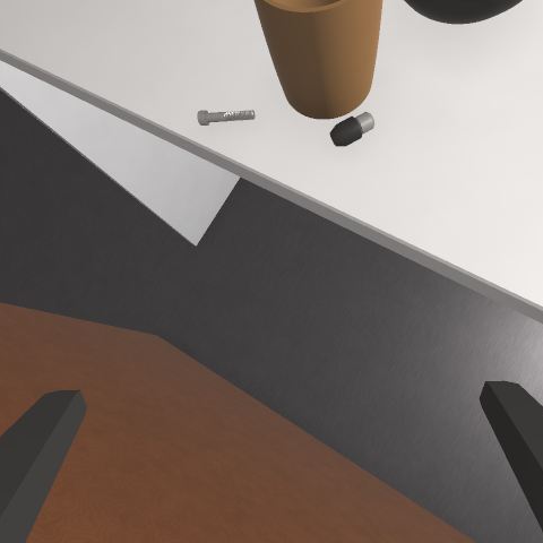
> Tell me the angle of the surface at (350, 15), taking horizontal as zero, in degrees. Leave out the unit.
90
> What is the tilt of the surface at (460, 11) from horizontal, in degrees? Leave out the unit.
70
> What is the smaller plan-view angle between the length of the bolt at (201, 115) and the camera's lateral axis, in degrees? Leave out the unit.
3
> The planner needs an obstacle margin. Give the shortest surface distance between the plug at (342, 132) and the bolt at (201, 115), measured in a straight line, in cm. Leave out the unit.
7
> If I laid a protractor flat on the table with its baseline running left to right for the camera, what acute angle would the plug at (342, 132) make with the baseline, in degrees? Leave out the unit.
26
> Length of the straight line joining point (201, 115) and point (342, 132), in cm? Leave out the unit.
12
